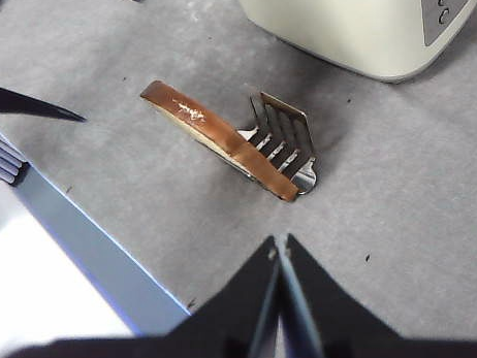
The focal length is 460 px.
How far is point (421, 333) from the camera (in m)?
0.347
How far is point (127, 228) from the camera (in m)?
0.475
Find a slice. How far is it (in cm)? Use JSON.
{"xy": [202, 123], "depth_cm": 32.5}
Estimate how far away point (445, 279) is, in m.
0.360
